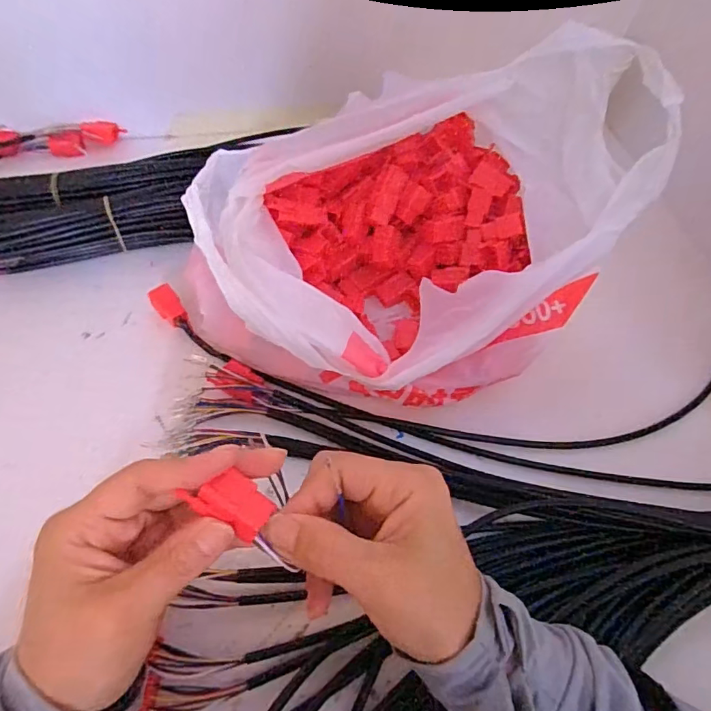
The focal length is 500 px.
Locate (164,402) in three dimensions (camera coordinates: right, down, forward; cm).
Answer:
(-13.7, 3.4, 35.8)

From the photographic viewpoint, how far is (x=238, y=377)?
355mm

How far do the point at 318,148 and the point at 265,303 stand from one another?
13.4 centimetres

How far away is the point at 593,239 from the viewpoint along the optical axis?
0.328 m

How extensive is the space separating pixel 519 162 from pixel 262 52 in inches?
16.17

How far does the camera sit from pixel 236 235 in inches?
12.77

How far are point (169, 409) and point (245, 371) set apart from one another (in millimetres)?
60

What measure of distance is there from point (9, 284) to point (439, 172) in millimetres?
364

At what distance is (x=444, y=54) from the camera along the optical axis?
25.12 inches

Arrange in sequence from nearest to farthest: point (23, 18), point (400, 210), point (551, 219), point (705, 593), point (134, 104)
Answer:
point (705, 593)
point (551, 219)
point (400, 210)
point (23, 18)
point (134, 104)

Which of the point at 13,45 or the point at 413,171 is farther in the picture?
the point at 13,45

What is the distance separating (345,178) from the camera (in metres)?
0.411

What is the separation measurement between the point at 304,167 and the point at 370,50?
38.2 centimetres

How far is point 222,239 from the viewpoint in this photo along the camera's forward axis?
1.088ft

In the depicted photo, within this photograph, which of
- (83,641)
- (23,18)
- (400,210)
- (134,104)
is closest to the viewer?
(83,641)

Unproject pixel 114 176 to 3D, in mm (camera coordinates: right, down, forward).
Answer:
(-219, -163, 454)

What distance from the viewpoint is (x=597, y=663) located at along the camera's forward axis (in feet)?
0.708

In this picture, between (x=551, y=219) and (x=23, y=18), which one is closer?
(x=551, y=219)

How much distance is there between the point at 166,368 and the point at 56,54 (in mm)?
432

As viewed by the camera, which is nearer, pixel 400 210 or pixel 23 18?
pixel 400 210

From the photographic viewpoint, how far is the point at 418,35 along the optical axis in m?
0.627

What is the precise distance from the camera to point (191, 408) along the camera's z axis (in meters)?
0.349

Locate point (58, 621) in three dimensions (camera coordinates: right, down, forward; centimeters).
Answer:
(-11.3, 10.1, 19.0)
